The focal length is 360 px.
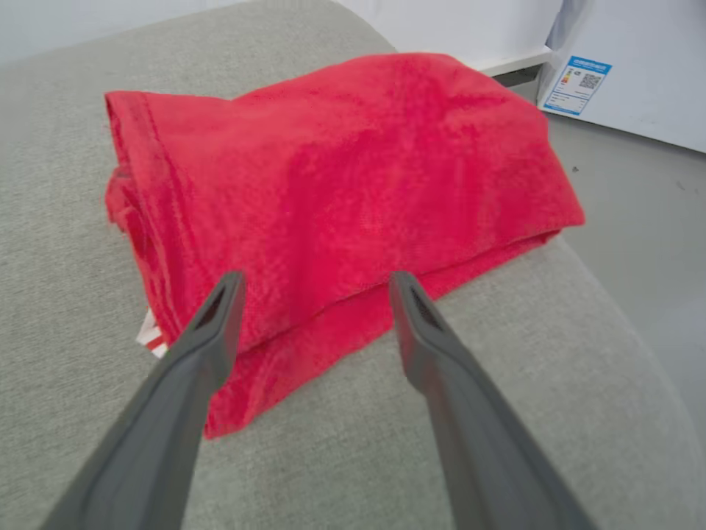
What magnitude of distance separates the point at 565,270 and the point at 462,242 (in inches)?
2.32

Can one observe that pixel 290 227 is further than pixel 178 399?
Yes

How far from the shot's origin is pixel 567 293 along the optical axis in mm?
187

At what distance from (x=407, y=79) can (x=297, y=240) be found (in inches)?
4.49

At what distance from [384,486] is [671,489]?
11.1 centimetres

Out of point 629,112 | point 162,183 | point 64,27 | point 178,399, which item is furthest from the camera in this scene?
point 629,112

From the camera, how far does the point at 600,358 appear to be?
17.0cm

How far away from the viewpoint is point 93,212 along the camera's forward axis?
180 mm

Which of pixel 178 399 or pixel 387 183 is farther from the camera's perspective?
pixel 387 183

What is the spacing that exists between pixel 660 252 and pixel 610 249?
0.249 ft

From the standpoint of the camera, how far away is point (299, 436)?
0.14 metres

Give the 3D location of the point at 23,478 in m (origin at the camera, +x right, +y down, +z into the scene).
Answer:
(-0.127, 0.083, 0.121)

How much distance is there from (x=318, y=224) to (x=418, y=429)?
3.67 inches

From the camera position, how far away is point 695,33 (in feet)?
1.77

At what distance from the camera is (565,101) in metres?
0.69

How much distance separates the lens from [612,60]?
2.000 feet

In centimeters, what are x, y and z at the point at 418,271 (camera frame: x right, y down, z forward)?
(2.9, 0.3, 16.9)

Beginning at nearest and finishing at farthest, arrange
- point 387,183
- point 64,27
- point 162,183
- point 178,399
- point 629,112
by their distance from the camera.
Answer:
point 178,399
point 162,183
point 387,183
point 64,27
point 629,112

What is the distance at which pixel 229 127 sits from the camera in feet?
0.53

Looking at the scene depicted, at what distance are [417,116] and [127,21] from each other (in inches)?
18.70

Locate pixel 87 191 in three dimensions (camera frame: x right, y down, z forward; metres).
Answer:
(-0.151, -0.042, 0.187)

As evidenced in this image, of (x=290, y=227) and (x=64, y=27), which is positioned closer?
(x=290, y=227)

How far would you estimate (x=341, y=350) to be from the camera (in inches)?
6.15
